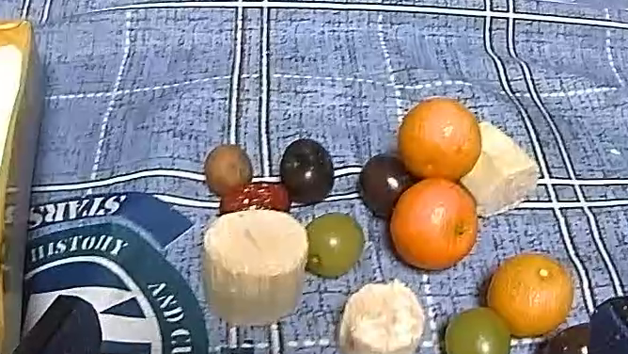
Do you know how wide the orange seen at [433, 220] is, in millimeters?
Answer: 34 millimeters
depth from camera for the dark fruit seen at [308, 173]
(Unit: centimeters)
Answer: 24.4 centimeters
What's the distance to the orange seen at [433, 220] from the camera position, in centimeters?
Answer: 21.5 centimeters
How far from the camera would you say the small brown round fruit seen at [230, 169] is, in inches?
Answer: 9.6 inches
